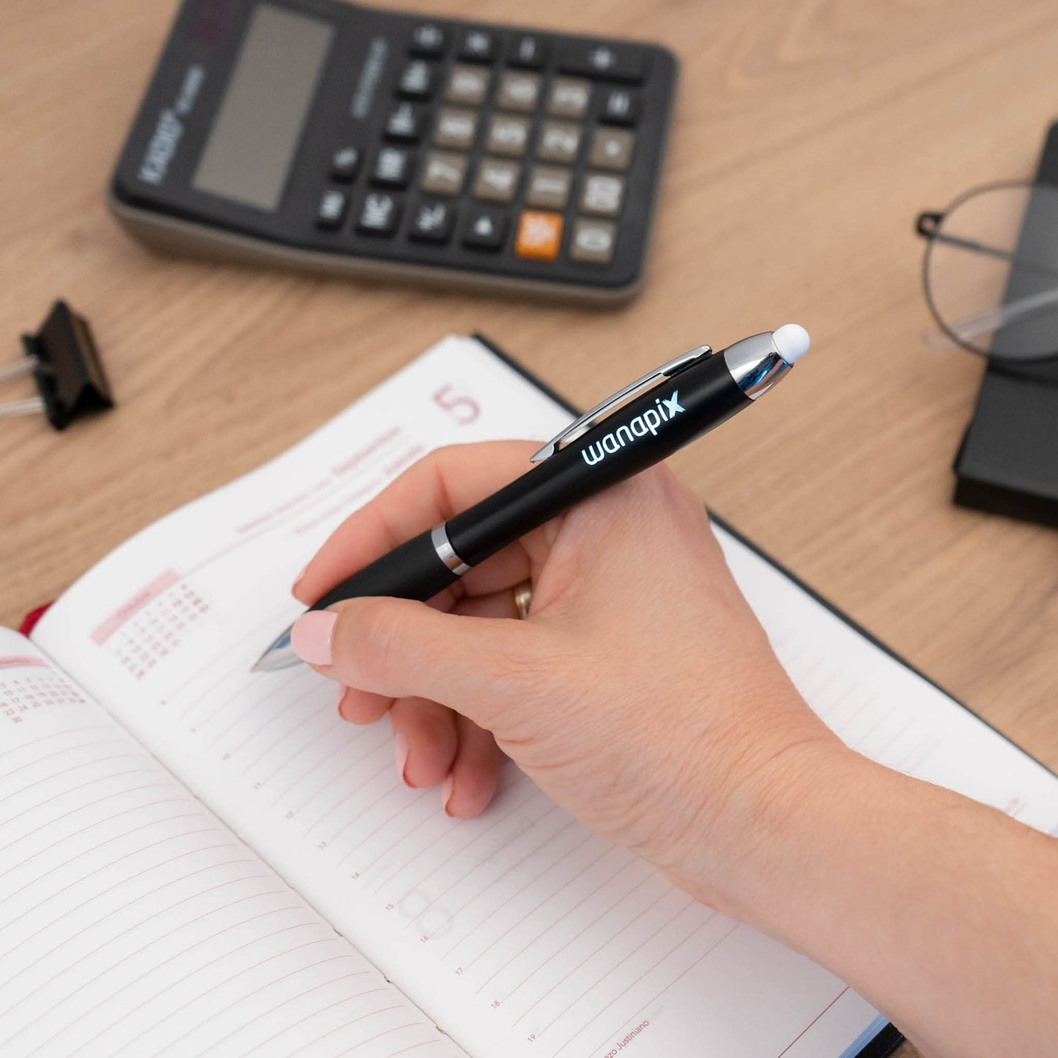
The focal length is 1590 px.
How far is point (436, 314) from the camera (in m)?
0.425
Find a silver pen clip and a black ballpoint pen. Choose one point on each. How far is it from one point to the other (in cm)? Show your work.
Silver pen clip: at (618, 400), depth ≈ 33.4 cm
Black ballpoint pen: at (575, 468), depth ≈ 32.3 cm
Gap in the image plane ≈ 1.7 cm
Depth gap = 33.4 - 32.3 = 1.1 cm
Distance = √(gap in the image plane² + depth gap²) = √(1.7² + 1.1²) = 2.0 cm
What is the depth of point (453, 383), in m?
0.410
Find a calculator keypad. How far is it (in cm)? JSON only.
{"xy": [496, 149], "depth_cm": 42.8}
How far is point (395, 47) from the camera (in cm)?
44.5
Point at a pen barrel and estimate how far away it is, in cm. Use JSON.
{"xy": [602, 457], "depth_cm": 32.0}
